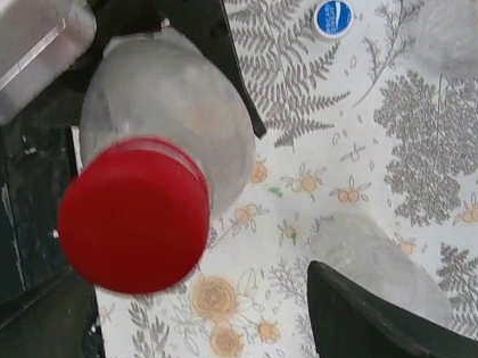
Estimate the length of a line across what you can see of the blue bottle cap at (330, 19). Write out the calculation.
Actual size ~ 2.9 cm
Edges: (313, 19), (353, 19)
Size in the image = 353 - 313 = 40 px
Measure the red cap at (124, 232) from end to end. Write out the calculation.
Actual size ~ 3.6 cm
Edges: (82, 275), (195, 162)
Size in the image = sqrt((195 - 82)**2 + (275 - 162)**2) = 160 px
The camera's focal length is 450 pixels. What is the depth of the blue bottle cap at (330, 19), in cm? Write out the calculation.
Depth = focal length * actual size / size in the image = 450 * 2.9 / 40 = 32.6 cm
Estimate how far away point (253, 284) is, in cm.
38.5
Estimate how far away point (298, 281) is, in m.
0.378
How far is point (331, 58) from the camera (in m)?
0.347
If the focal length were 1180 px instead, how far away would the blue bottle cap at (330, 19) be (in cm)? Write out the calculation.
Depth = focal length * actual size / size in the image = 1180 * 2.9 / 40 = 85.5 cm
